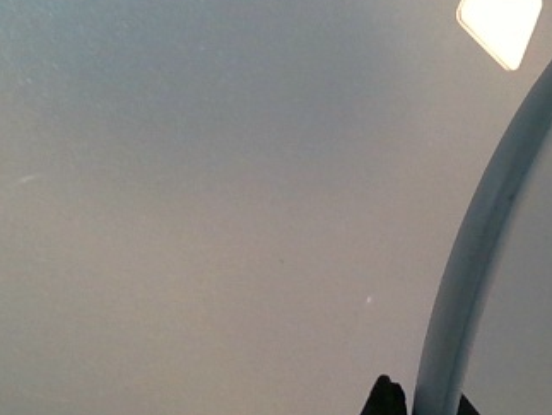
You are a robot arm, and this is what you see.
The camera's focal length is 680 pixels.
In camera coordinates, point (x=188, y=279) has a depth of 0.36 m.
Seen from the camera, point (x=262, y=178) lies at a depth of 0.39 m.
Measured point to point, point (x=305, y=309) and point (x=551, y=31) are 0.32 m apart.
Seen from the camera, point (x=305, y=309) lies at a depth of 0.39 m.
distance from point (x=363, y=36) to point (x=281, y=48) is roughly 0.06 m
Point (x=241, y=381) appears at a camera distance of 0.37 m.
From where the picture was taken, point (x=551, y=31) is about 0.53 m away.
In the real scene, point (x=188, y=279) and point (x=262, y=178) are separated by 0.07 m, point to point.
